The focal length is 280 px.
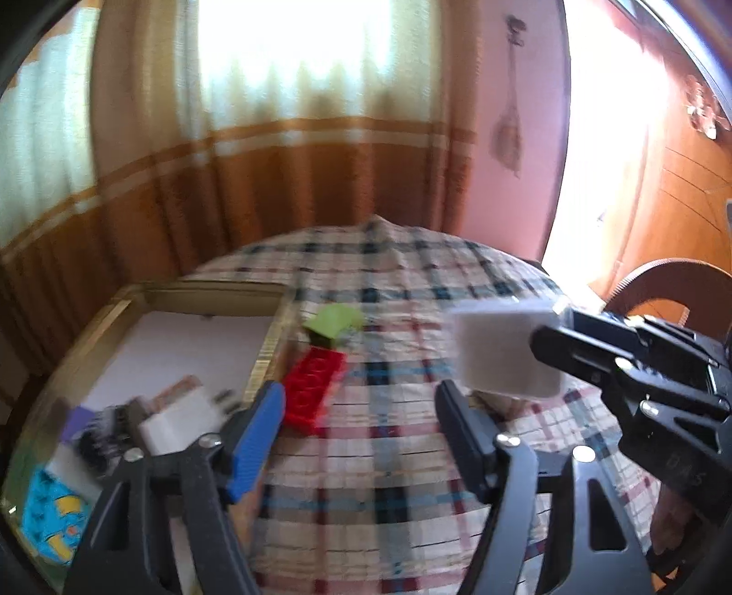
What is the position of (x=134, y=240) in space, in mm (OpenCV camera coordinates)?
(-542, -177, 501)

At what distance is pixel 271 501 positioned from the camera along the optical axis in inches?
5.46

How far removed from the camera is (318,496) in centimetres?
14.4

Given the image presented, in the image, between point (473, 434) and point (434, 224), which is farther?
point (434, 224)

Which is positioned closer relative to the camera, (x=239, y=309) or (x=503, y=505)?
(x=503, y=505)

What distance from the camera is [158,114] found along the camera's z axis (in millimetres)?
406

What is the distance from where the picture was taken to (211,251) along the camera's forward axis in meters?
0.650

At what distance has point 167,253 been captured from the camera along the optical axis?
0.607 m

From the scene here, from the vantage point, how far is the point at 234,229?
2.037ft

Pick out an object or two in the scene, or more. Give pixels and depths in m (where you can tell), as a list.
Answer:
- red brick [315,389]: 0.186 m
- green block [336,320]: 0.226 m
- gold tin [270,338]: 0.178 m
- blue toy [50,517]
- white charger [179,419]: 0.126 m

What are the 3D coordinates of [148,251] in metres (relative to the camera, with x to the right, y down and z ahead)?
(-0.528, -0.156, 0.551)

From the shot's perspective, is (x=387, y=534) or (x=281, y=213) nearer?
(x=387, y=534)

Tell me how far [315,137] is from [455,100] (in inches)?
13.36

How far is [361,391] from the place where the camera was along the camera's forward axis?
20.9 centimetres

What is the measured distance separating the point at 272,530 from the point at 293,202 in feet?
2.076

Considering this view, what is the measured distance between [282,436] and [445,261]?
291 mm

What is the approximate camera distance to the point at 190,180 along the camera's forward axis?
20.99 inches

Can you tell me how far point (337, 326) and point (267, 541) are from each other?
0.165 m
